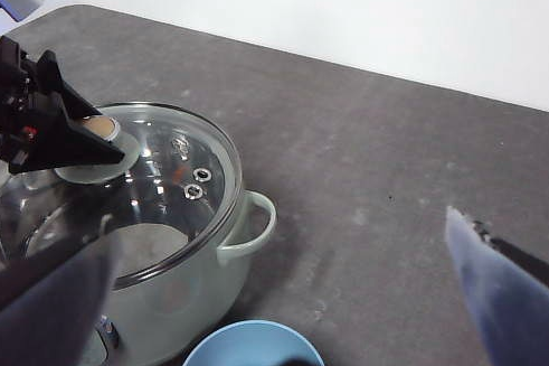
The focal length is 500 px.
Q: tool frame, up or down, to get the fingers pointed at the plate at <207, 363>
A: Move down.
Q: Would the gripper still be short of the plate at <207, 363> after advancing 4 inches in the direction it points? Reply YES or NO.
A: YES
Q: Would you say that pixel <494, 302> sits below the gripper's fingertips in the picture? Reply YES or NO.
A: YES.
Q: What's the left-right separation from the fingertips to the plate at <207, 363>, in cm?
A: Around 6.6 centimetres left.
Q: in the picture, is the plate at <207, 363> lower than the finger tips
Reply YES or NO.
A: YES.
